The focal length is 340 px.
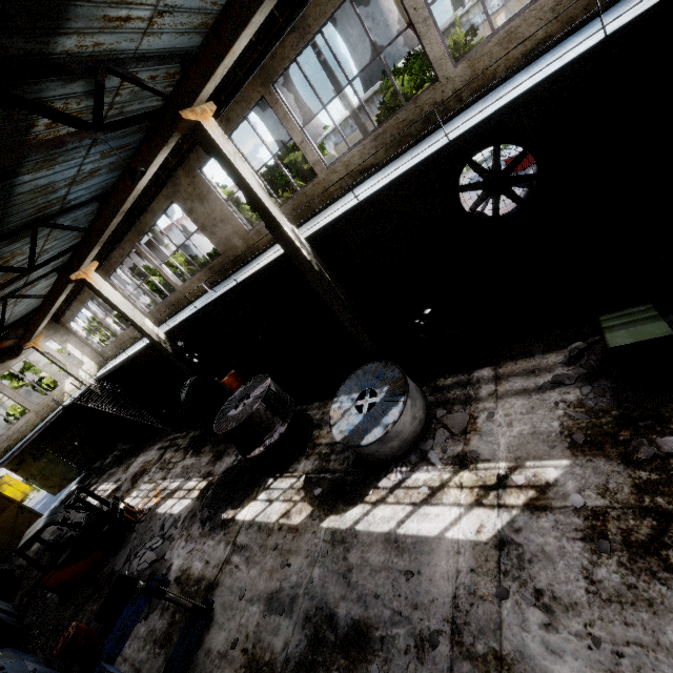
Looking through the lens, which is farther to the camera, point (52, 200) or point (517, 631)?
point (52, 200)

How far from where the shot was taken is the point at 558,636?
3.75 meters

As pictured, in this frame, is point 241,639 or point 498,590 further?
point 241,639

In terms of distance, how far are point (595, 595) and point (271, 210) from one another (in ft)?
29.3

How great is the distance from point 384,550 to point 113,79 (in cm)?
1171

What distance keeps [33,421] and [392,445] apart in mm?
24411

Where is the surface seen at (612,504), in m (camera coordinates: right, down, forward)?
(3.53, 2.15, 4.30)

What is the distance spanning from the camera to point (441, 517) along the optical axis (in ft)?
18.1

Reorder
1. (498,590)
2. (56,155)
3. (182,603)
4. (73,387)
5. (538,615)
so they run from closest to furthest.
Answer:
(538,615)
(498,590)
(182,603)
(56,155)
(73,387)

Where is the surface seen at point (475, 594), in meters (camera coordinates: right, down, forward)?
(1.86, 3.44, 4.49)

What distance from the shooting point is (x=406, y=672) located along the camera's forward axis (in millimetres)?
4340

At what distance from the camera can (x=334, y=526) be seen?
671cm

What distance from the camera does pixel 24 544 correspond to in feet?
34.6

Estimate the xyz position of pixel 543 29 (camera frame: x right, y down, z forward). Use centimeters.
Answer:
(433, -642, 705)

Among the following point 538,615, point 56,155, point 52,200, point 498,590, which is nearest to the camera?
point 538,615

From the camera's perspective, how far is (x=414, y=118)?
8781mm

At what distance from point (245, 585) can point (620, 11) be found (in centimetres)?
1284

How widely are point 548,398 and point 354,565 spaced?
4.47m

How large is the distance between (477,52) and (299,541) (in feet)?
37.4

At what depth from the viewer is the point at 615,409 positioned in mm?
5105

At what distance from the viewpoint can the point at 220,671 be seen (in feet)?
19.5

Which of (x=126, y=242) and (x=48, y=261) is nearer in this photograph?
(x=48, y=261)

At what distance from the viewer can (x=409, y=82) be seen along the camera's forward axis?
20.0m
